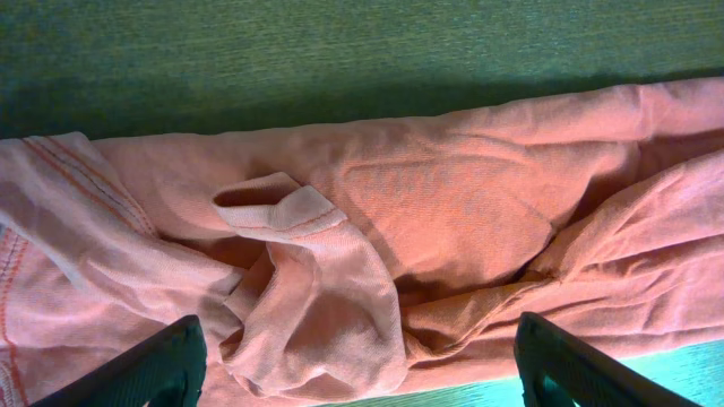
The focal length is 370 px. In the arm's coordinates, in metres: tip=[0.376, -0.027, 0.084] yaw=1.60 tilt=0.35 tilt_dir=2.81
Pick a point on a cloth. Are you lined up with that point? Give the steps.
Cloth: at (358, 242)
Going straight down, the gripper lands at: (342, 270)
Offset right in the picture ~ 0.005 m
Offset up in the picture ~ 0.013 m
Picture right, in the arm's axes = (cos(yaw), sin(yaw)) = (cos(1.60), sin(1.60)) = (-0.029, 1.000)
Picture up, in the arm's axes = (-sin(yaw), cos(yaw)) = (-1.000, -0.029)
Move = offset right * picture right + offset up * picture up = 0.005 * (-0.029, 1.000) + 0.013 * (-1.000, -0.029) = (-0.013, 0.005) m
Goal = tip + move = (0.376, -0.027) + (-0.013, 0.005) = (0.363, -0.022) m
Distance to move = sqrt((-0.013)**2 + 0.005**2) = 0.014 m
Lined up (within 0.02 m)? 0.014 < 0.02, so yes
